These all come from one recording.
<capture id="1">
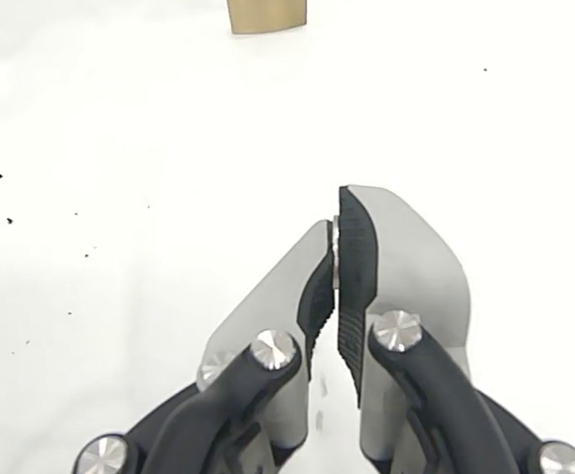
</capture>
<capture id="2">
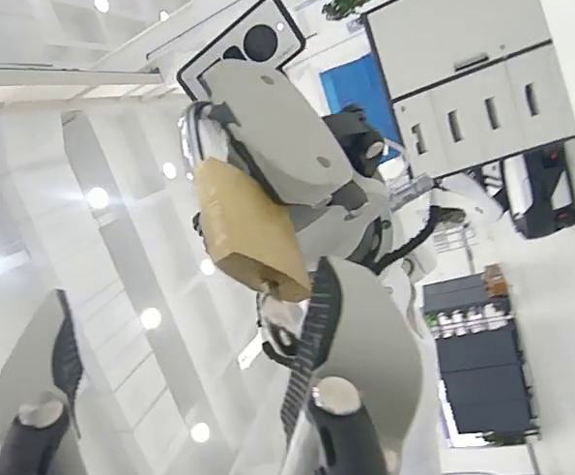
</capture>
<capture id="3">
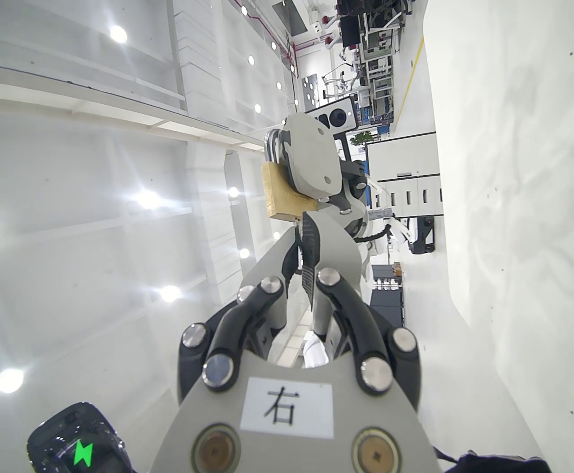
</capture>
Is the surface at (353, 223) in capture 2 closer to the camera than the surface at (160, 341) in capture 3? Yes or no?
Yes
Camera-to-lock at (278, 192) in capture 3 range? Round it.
Roughly 5 in
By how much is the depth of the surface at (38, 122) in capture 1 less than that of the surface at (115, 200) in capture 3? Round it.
92 in
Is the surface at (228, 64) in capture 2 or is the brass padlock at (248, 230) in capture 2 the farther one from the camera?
The surface at (228, 64) in capture 2
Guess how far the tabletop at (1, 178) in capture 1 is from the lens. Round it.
Roughly 9 in
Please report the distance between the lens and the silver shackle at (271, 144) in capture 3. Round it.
Roughly 5 in
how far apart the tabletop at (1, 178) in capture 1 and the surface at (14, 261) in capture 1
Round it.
Roughly 2 in
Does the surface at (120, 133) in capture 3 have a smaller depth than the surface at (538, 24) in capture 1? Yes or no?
No
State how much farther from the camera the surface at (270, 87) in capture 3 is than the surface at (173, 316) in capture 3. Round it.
Roughly 78 in
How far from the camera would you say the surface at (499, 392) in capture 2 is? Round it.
Roughly 182 in
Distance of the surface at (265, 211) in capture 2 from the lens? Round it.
Roughly 6 in
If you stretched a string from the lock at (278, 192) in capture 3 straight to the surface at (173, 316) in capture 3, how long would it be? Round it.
Roughly 151 in
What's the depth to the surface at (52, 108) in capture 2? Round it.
Roughly 149 in
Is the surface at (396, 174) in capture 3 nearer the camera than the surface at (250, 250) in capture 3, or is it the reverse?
The surface at (396, 174) in capture 3
